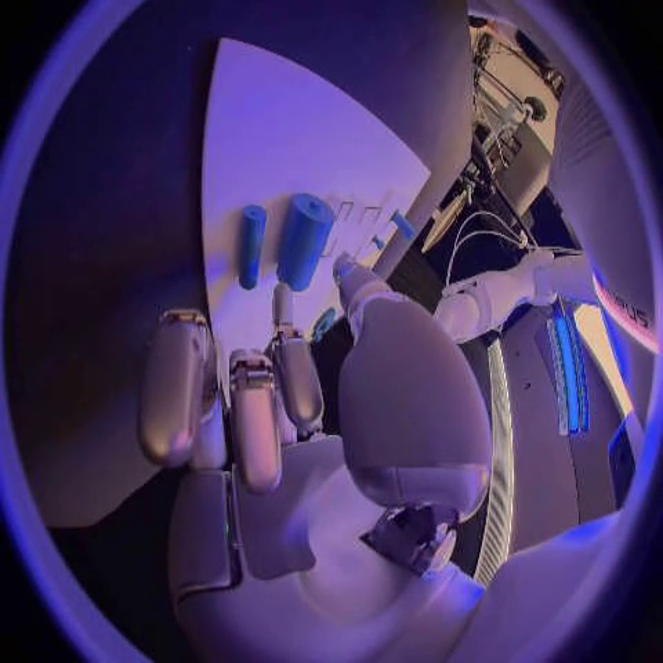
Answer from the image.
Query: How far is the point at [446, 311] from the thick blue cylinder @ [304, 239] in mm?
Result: 351 millimetres
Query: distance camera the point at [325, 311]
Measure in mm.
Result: 392 millimetres
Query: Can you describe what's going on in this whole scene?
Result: A robotic hand with several metallic and grey fingers reaches toward a pale board that holds some coloured pieces. Everything is bathed in purple-blue light and framed by a round, dark-edged view. Another pale mechanical arm and some equipment with cables can be seen on the right.
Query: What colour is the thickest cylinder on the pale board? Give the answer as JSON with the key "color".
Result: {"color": "blue"}
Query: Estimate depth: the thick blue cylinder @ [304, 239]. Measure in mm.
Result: 125 millimetres
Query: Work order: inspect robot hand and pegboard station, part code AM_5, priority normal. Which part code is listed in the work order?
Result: The part code listed is AM_5.
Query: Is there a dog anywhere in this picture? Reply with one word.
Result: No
